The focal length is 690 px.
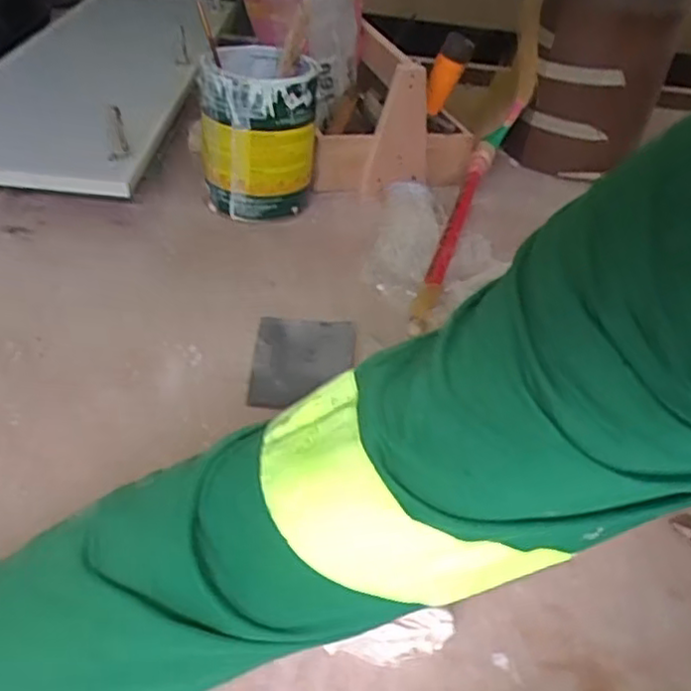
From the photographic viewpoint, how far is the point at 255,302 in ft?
2.75

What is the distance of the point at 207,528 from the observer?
11.37 inches

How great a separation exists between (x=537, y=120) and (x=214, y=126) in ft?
1.84

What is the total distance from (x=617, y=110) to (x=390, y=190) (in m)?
0.42

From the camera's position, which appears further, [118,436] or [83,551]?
[118,436]

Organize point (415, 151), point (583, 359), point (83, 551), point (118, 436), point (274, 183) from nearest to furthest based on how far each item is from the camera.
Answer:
point (583, 359)
point (83, 551)
point (118, 436)
point (274, 183)
point (415, 151)

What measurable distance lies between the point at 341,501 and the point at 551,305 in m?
0.10

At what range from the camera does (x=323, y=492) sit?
249mm

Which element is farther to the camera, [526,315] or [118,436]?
[118,436]

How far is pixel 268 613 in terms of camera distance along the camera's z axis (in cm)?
28.0

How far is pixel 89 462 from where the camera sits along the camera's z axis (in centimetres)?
62.0

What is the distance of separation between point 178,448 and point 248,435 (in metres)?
0.36

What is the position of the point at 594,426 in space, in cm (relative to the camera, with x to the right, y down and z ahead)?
(7.6, 2.5, 21.1)

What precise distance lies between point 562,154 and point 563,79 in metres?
0.12

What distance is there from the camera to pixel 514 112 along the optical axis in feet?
3.84

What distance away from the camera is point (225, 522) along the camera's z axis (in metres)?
0.29

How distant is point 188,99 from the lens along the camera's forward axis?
1311 mm

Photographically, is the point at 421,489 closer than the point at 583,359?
No

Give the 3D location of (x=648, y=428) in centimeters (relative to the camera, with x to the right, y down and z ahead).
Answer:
(9.1, 2.5, 20.7)

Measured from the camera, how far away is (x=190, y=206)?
1032 mm

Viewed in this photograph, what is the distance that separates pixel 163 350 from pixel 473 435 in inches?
22.78

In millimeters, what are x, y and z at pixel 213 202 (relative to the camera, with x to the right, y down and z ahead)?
(-190, -207, 993)

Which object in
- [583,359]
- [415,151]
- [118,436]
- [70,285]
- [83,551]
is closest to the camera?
[583,359]
